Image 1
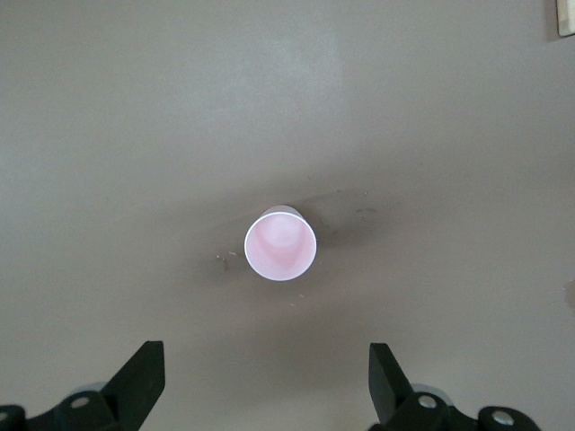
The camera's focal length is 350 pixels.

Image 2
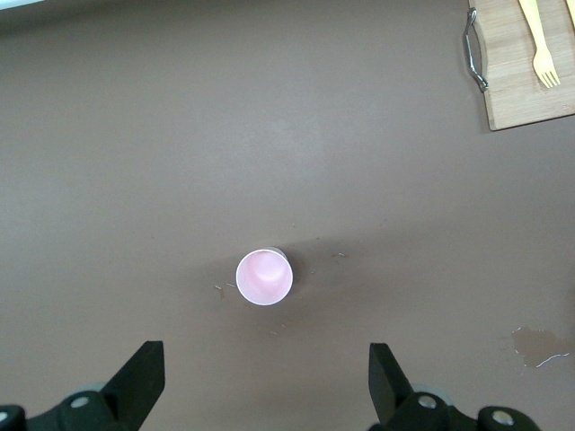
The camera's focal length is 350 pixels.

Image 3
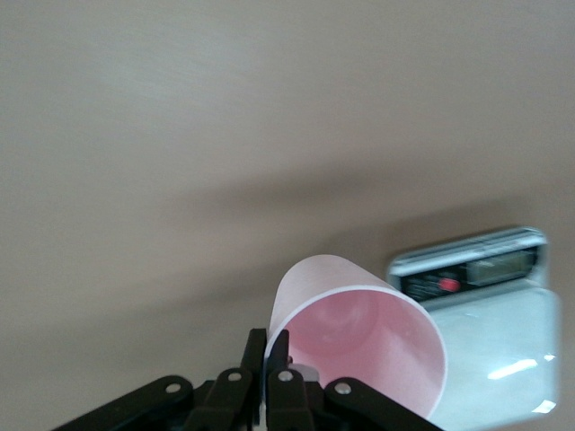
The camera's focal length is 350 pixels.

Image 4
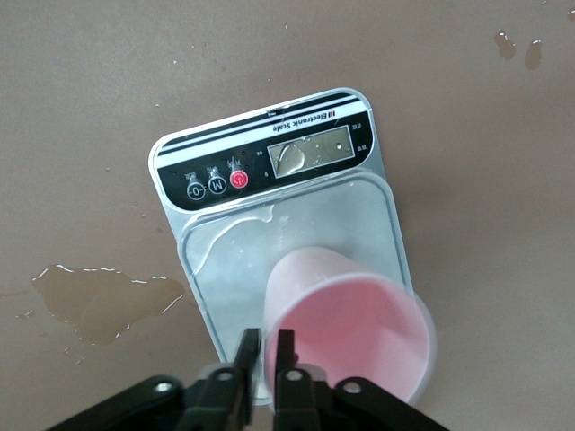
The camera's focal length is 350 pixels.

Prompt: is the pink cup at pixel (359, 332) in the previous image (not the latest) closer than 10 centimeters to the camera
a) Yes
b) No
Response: b) No

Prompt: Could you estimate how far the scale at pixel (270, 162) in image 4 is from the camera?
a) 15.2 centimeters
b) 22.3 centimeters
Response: b) 22.3 centimeters

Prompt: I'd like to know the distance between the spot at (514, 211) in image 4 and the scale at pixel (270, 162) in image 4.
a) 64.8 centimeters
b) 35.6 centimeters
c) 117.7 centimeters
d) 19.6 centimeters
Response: d) 19.6 centimeters

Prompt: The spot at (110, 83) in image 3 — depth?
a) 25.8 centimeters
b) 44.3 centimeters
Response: a) 25.8 centimeters

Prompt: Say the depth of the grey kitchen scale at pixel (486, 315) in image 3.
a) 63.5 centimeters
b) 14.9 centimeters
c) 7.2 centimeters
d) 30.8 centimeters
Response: d) 30.8 centimeters

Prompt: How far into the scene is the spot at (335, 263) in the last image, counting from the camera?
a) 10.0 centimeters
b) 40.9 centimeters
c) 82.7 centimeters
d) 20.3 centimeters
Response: d) 20.3 centimeters

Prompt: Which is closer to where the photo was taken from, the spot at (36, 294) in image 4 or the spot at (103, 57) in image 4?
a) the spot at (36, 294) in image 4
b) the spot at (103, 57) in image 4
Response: b) the spot at (103, 57) in image 4

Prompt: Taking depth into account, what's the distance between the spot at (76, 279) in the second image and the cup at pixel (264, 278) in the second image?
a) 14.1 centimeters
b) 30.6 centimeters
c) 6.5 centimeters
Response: b) 30.6 centimeters

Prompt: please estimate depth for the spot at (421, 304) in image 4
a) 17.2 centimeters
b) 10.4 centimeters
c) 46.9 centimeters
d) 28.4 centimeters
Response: d) 28.4 centimeters

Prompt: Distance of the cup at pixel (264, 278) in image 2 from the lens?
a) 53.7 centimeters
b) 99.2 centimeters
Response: a) 53.7 centimeters

